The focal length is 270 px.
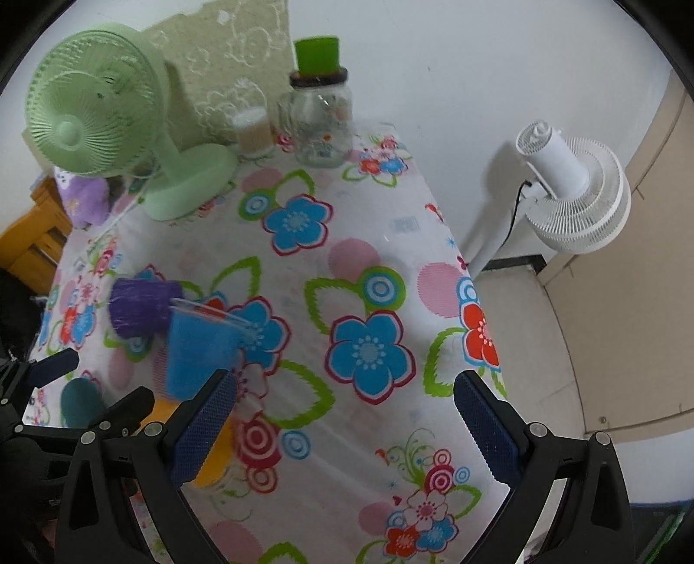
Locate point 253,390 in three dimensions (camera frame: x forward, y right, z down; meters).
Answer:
(0.224, -0.083, 0.085)

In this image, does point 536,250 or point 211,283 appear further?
point 536,250

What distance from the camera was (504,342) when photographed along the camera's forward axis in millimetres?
989

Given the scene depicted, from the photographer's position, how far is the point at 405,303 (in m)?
0.259

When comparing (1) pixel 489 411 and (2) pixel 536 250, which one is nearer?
(1) pixel 489 411

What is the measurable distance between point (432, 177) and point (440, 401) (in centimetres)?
53.7

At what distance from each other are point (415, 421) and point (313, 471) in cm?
9.9

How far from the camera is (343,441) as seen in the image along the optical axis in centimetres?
20.4

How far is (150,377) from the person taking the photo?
0.225 metres

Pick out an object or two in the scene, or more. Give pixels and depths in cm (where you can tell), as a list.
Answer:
- blue cup (198, 354): 18.5 cm
- purple cup (141, 310): 20.3 cm
- white floor fan (573, 191)

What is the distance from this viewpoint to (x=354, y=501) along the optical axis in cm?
17.9

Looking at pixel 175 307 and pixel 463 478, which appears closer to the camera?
pixel 463 478

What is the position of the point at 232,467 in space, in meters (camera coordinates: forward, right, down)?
(0.191, -0.102, 0.155)

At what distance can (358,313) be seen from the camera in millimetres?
255

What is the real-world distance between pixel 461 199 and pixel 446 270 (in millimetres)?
494

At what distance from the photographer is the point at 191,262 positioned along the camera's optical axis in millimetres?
287

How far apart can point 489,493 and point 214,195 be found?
493mm

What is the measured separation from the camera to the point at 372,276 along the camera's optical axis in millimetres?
272
